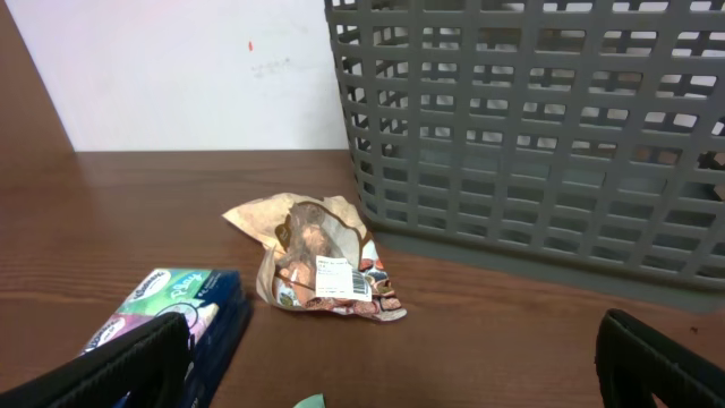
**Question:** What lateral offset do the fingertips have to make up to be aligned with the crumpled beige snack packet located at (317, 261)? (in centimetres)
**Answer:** 4.2 centimetres left, roughly.

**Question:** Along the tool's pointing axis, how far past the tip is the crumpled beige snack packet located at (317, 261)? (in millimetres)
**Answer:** Roughly 199 millimetres.

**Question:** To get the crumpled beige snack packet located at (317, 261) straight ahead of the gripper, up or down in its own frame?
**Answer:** Move down.

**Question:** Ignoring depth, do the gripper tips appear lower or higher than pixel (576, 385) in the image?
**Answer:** The gripper tips are higher in the image.

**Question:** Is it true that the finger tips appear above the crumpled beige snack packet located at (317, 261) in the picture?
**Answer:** No.

